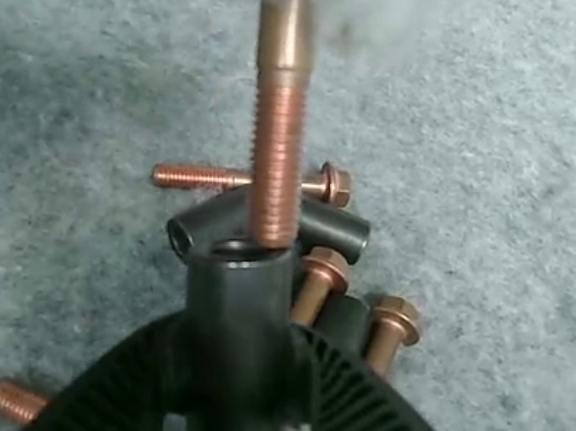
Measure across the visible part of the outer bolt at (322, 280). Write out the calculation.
True size ≈ 2.5 cm
Endpoints: (315, 319), (329, 249)
Apparent size = sqrt((329 - 315)^2 + (319 - 249)^2) = 71 px
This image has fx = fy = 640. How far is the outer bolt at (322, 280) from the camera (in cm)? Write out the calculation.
Distance from the camera = focal length * true size / apparent size = 640 * 2.5 / 71 = 22.5 cm
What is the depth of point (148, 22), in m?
0.287
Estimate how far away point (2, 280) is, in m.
0.195
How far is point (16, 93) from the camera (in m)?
0.241
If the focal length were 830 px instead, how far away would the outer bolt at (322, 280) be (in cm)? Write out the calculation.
Distance from the camera = focal length * true size / apparent size = 830 * 2.5 / 71 = 29.2 cm
